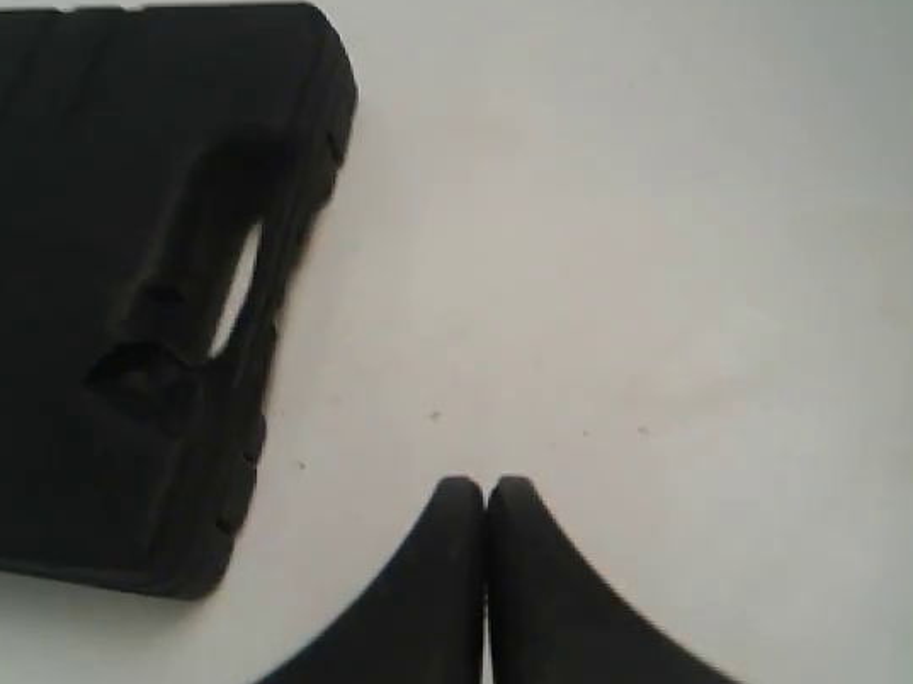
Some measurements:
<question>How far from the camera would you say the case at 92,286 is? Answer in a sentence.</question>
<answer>Measured from the camera, the case at 92,286 is 344 mm away.</answer>
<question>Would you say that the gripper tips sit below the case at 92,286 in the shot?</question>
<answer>Yes.</answer>
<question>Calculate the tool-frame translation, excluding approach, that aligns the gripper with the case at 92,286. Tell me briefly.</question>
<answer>Go 154 mm left and 21 mm down.</answer>
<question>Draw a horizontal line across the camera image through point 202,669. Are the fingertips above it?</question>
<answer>Yes.</answer>
